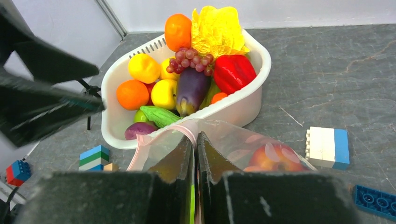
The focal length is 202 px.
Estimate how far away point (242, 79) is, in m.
0.357
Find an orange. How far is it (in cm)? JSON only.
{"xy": [178, 30], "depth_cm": 43.1}
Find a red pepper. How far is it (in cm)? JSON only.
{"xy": [233, 72], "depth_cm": 36.2}
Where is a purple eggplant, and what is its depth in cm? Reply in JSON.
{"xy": [190, 88], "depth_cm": 41.1}
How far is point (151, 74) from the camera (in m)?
0.473
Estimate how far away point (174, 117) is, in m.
0.408
